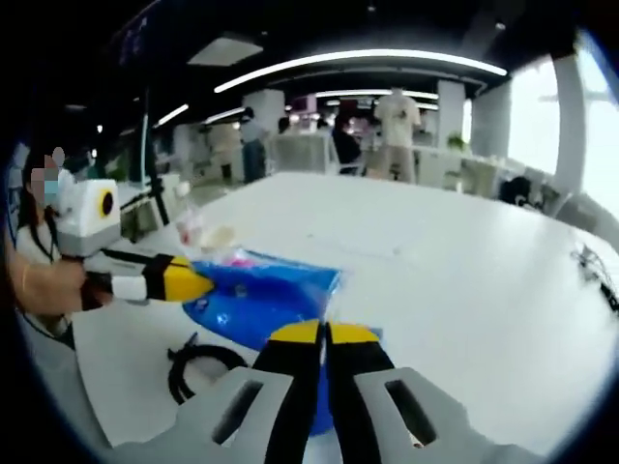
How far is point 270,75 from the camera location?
434.4 cm

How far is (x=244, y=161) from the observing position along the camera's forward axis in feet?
11.059

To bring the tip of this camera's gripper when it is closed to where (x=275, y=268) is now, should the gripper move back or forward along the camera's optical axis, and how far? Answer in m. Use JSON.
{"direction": "forward", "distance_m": 0.031}

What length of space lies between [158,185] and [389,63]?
5140mm

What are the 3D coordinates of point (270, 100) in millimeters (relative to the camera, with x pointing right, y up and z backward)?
(-1379, 3742, -4895)

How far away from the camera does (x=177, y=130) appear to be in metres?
4.258

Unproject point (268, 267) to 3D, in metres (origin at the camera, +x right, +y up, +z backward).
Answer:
(-0.040, -0.029, -0.160)

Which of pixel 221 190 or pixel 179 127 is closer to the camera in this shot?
pixel 221 190

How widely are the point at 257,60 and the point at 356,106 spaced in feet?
8.495

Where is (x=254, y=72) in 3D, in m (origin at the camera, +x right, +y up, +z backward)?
(-1.450, 3.617, -3.467)

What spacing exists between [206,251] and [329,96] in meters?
5.959

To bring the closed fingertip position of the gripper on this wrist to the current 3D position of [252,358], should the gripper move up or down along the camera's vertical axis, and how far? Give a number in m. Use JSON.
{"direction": "down", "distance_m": 0.104}

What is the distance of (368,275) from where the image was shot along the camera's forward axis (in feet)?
1.134

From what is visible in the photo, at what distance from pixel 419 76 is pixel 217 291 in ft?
20.034

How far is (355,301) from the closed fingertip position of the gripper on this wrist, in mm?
182

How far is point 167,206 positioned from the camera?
1.564m

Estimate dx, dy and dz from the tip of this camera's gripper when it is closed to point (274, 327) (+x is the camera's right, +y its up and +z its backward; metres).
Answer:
(-0.043, -0.014, -0.007)

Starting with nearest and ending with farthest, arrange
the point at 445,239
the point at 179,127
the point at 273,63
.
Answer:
1. the point at 445,239
2. the point at 273,63
3. the point at 179,127

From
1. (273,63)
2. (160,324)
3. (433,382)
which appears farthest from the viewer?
(273,63)

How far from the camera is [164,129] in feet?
13.022

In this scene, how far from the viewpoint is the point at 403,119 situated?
202.5cm

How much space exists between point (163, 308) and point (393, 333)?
37.5 centimetres

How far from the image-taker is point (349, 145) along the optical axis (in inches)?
84.85

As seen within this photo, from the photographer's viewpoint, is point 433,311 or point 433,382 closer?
point 433,382

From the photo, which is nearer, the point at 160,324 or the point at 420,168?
the point at 160,324

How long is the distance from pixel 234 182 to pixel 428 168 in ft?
12.738

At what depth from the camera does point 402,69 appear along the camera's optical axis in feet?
11.076
